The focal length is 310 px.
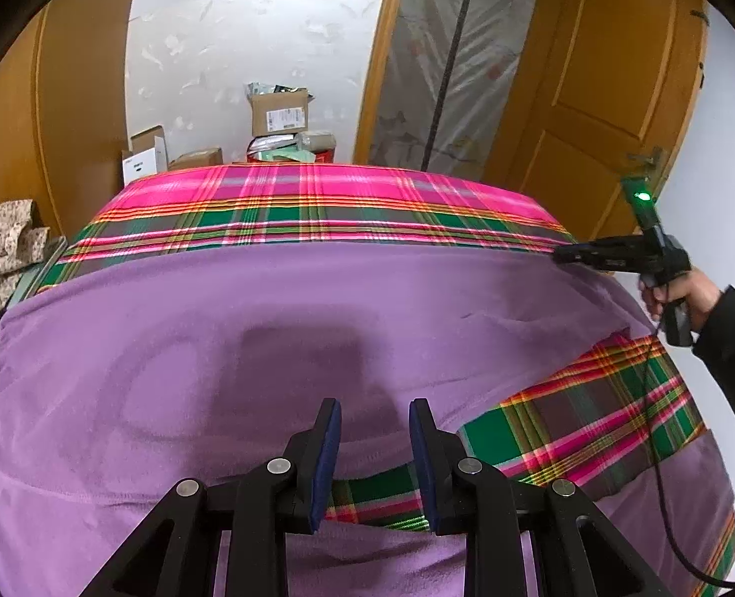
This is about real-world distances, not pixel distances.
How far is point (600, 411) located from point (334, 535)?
226mm

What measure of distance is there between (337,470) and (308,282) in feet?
0.47

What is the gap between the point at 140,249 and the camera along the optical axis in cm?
25.2

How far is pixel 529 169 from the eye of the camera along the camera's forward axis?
1236 millimetres

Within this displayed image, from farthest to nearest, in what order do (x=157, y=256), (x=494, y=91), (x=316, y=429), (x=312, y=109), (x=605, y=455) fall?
(x=494, y=91) → (x=312, y=109) → (x=157, y=256) → (x=605, y=455) → (x=316, y=429)

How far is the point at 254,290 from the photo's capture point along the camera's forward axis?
22.3 centimetres

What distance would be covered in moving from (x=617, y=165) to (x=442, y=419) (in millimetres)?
1142

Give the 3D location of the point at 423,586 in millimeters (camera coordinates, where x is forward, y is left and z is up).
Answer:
(92, -24, -129)

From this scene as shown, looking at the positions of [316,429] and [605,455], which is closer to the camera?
[316,429]

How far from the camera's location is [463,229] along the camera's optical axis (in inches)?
14.65

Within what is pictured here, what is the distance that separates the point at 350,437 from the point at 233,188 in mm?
351

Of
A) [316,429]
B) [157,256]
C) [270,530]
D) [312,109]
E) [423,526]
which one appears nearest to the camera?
[270,530]

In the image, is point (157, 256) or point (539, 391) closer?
point (539, 391)

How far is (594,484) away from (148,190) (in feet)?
1.95

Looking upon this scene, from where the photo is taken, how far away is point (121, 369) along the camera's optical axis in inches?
5.94

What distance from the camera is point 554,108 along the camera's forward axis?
1.01 meters

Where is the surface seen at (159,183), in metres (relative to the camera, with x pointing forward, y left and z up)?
(0.364, 0.309, 0.179)

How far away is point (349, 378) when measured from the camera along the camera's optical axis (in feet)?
0.60

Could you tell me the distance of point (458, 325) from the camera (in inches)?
9.06

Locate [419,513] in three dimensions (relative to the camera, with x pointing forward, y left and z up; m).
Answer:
(0.131, -0.027, -0.111)

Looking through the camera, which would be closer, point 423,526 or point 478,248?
point 423,526

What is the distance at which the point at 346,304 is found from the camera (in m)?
0.23

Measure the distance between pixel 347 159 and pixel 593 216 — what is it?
98.3 cm
